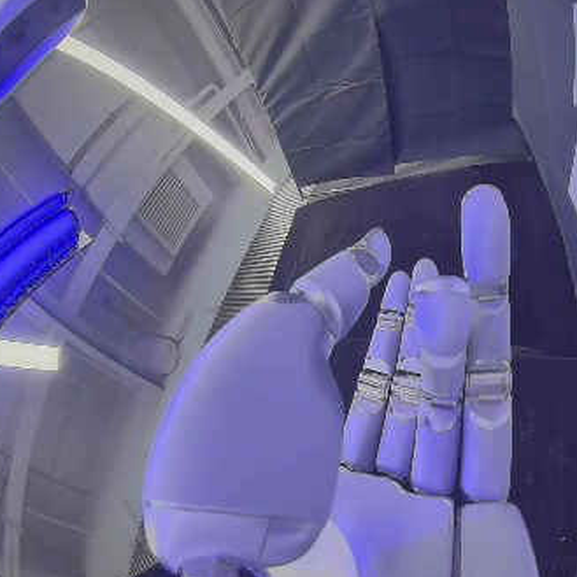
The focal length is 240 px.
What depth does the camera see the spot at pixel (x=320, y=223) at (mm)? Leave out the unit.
1229

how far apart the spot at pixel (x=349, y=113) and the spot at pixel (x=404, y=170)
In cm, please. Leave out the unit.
36.9

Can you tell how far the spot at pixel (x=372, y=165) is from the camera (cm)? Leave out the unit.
111.1

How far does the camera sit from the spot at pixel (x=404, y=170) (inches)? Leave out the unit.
43.0

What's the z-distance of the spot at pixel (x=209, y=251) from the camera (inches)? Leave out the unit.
76.7

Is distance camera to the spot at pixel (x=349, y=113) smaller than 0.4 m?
no

